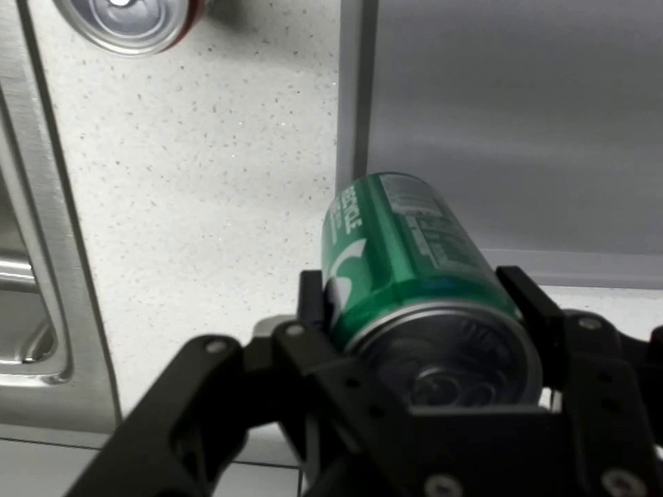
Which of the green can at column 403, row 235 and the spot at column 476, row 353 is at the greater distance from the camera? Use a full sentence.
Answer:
As for the green can at column 403, row 235 and the spot at column 476, row 353, the farther away is the green can at column 403, row 235.
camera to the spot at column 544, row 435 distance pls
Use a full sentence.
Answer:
From the lens, the spot at column 544, row 435 is about 8.9 cm away.
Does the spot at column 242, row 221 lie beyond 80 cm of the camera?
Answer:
Nope.
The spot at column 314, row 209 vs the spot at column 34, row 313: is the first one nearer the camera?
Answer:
Yep.
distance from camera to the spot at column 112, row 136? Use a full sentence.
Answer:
In this image, the depth of the spot at column 112, row 136 is roughly 33.5 cm.
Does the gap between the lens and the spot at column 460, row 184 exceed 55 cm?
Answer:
Nope.
